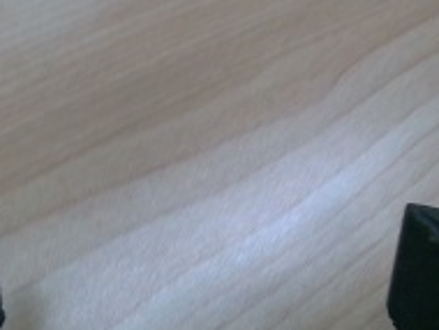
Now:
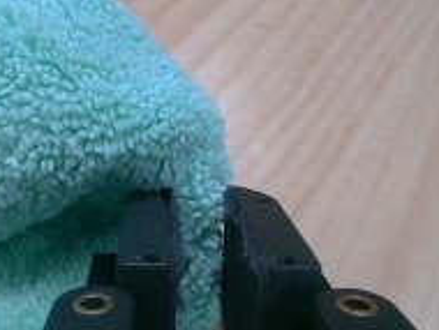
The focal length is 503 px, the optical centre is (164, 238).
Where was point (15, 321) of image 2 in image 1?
out of view
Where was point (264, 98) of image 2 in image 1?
out of view
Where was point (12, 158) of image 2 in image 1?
out of view
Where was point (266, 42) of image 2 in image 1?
out of view
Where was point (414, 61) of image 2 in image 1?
out of view
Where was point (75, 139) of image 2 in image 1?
out of view
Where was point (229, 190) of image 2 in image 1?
on the gripper
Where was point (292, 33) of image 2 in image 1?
out of view
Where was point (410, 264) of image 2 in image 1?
out of view
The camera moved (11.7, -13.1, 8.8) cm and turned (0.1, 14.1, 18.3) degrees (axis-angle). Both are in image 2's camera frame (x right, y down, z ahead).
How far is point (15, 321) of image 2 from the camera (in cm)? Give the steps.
Same point in image 1: out of view, so can't triangulate
Depth by eye: about 9.1 cm
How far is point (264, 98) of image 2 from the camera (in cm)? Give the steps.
Same point in image 1: out of view, so can't triangulate
Depth by eye: about 14.0 cm
